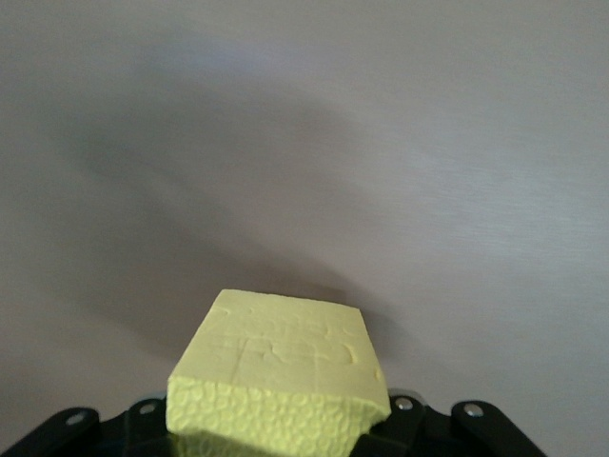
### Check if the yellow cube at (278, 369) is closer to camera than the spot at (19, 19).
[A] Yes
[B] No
[A]

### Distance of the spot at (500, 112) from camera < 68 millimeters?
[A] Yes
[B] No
[B]

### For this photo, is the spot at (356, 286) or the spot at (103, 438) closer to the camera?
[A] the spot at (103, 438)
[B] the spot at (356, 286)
[A]

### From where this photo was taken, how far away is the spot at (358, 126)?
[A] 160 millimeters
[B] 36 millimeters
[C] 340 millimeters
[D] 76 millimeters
[A]

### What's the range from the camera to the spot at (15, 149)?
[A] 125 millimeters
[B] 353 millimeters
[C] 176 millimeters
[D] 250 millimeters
[C]

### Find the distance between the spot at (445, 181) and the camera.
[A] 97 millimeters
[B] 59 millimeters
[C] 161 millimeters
[C]

